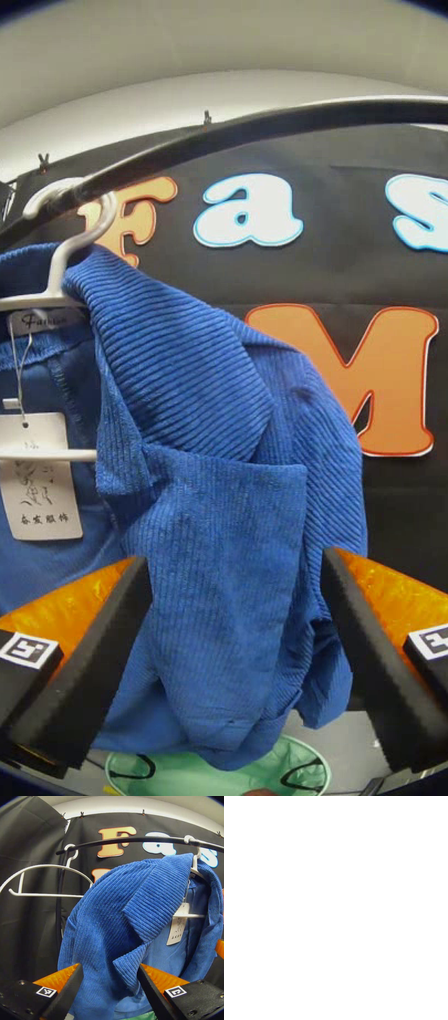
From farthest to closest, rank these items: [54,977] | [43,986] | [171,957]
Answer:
[171,957] > [54,977] > [43,986]

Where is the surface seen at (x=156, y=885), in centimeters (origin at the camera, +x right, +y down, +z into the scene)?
(4.6, -2.7, 11.2)

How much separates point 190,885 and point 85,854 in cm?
73.4

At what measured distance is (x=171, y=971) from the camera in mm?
194

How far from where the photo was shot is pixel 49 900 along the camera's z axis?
2.322 feet

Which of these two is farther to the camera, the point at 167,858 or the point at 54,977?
the point at 167,858

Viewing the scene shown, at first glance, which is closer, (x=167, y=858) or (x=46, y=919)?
(x=167, y=858)

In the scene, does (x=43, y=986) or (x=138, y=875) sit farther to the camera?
(x=138, y=875)

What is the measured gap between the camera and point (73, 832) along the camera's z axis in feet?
2.39

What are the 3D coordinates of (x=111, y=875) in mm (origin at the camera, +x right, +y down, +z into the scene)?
(-1, -43, 130)

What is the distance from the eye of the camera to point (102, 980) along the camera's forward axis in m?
0.12

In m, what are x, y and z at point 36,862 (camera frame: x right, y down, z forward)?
(-0.475, -0.329, 0.555)

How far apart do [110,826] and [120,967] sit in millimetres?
953

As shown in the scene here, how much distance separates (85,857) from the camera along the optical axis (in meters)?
0.71

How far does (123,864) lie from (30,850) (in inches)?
23.67

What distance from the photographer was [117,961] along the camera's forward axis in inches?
4.35

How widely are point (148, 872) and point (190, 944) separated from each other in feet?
0.69

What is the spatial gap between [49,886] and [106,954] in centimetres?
73.4

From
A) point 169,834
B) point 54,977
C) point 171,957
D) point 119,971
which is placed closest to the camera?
point 54,977

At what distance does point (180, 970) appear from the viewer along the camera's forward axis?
200mm

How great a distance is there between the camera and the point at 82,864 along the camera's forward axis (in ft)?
2.36

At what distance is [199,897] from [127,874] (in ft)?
0.53

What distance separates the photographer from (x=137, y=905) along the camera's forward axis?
0.364ft
